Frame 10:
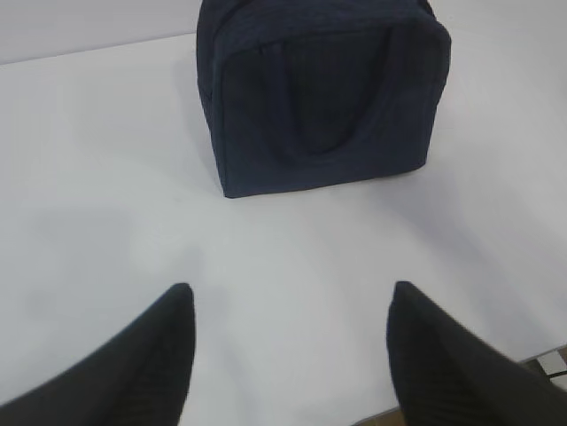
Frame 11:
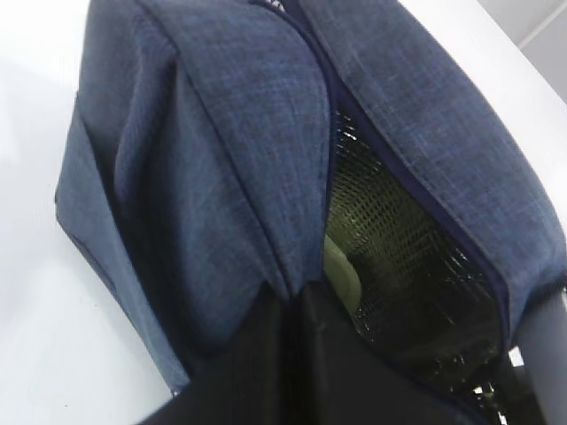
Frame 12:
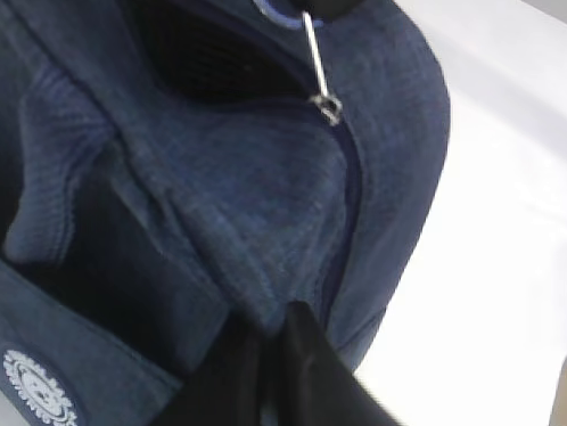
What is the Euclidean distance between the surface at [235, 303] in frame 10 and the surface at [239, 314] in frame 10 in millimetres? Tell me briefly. ~10 mm
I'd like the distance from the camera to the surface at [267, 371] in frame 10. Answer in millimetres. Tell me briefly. About 302 mm.
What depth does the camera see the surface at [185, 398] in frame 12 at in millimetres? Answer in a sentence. It's roughly 83 mm from the lens.
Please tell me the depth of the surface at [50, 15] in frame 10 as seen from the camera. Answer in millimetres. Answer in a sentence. That's 462 mm.
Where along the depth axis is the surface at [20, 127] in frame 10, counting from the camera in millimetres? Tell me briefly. Approximately 423 mm.
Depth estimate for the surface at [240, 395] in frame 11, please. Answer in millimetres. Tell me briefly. Roughly 68 mm.
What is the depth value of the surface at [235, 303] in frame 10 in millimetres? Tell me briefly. About 331 mm from the camera.
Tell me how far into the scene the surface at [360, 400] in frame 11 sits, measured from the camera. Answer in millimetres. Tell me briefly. 67 mm, roughly.
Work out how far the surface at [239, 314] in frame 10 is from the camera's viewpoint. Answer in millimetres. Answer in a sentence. The camera is 326 mm from the surface at [239, 314] in frame 10.
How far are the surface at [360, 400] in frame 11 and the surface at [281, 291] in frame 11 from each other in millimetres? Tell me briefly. 39 mm
